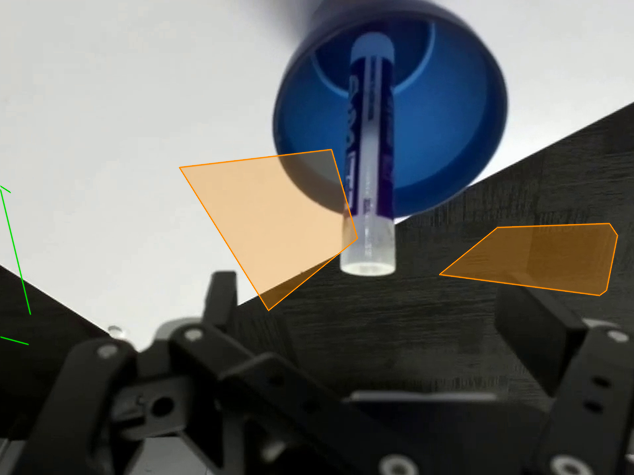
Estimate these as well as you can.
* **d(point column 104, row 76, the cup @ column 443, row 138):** 17.1 centimetres.
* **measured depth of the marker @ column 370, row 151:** 17.5 centimetres.
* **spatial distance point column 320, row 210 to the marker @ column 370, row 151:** 12.5 centimetres.
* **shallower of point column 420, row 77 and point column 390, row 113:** Point column 390, row 113.
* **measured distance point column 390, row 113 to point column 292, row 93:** 3.8 centimetres.
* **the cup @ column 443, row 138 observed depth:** 19.1 centimetres.
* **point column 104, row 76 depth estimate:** 24.1 centimetres.
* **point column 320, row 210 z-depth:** 29.8 centimetres.
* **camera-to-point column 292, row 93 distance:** 18.6 centimetres.
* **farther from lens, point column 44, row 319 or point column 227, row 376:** Point column 44, row 319.
